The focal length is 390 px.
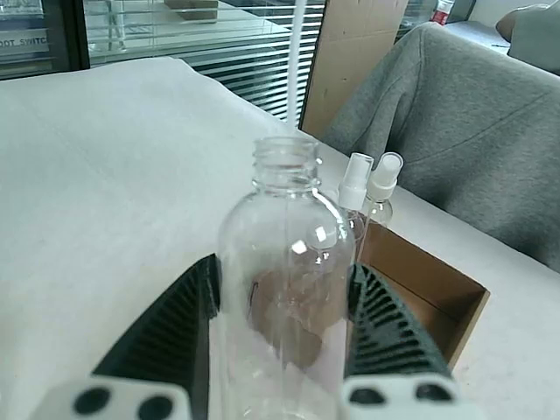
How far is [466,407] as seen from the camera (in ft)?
0.236

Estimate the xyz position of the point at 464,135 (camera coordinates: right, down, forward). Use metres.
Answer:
(0.216, -0.092, 0.484)

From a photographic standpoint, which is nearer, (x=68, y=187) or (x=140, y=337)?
(x=140, y=337)

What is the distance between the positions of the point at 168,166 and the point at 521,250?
451 millimetres

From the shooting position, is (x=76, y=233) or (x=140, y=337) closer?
(x=140, y=337)

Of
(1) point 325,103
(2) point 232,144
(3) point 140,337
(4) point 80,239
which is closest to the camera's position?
(3) point 140,337

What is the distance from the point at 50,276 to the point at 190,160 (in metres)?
0.220

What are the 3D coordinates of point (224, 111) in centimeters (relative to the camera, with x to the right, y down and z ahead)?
(-9.9, -15.5, 61.9)

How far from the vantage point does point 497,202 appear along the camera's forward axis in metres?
0.483

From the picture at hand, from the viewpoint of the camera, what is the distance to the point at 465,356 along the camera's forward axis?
1.170ft

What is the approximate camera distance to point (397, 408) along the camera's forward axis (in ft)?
0.235

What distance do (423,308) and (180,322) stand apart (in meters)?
0.328

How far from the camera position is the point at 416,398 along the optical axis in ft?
0.241

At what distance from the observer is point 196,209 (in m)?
0.435

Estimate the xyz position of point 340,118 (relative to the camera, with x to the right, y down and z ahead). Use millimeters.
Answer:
(82, -142, 609)

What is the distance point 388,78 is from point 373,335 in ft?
1.627

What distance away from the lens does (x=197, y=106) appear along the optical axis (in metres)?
0.614

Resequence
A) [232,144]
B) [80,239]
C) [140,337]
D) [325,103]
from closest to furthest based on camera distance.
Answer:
[140,337] < [80,239] < [232,144] < [325,103]

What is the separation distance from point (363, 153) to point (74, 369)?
0.455m

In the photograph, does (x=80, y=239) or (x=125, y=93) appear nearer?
(x=80, y=239)

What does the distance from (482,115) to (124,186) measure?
41.8cm

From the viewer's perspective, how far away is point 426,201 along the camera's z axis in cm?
55.6

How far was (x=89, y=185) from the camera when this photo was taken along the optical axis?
43.1 cm
